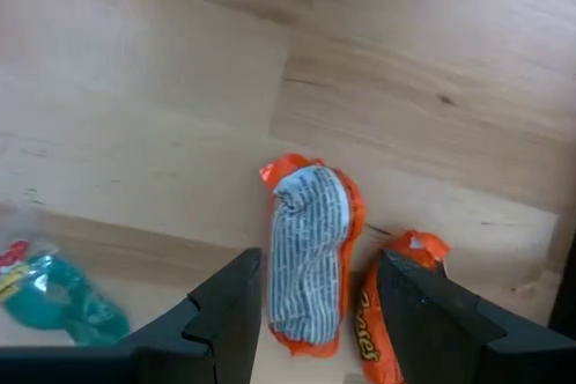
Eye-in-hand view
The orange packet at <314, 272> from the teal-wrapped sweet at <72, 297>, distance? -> 3.3 inches
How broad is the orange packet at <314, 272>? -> 1.1 inches
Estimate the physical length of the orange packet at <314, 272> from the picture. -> 2.8 inches
